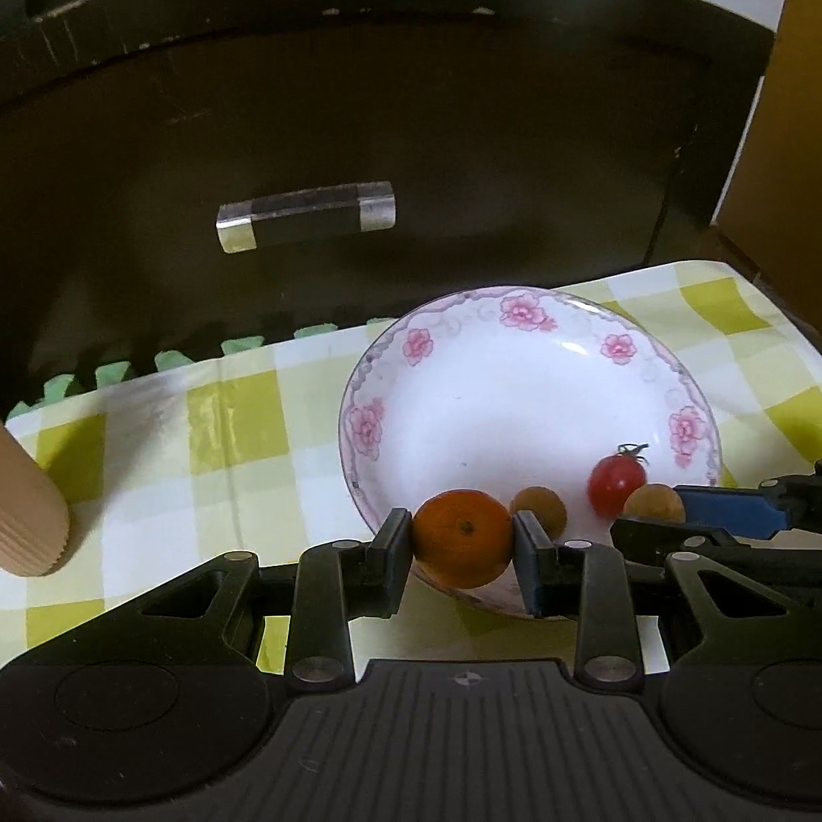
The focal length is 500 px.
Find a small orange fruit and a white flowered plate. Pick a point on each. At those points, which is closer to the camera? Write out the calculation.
Small orange fruit: at (462, 529), depth ≈ 13.7 cm
White flowered plate: at (499, 392), depth ≈ 26.5 cm
Compare the depths: 13.7 < 26.5
Closer to the camera: small orange fruit
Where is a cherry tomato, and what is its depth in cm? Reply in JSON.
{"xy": [617, 476], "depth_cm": 21.3}
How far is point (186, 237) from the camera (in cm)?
21.9
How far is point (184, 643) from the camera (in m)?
0.06
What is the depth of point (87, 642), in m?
0.05
